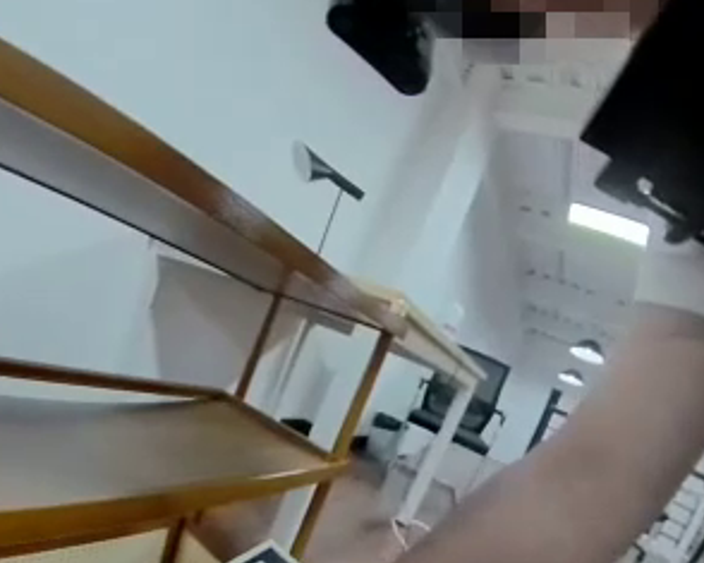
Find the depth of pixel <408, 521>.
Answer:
The depth is 1197 millimeters.
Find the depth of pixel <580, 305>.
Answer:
The depth is 4857 millimeters.
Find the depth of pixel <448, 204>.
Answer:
The depth is 2293 millimeters.
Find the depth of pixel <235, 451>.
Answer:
The depth is 349 millimeters.
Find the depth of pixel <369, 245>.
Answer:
The depth is 2129 millimeters.
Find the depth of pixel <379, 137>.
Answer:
The depth is 1955 millimeters.
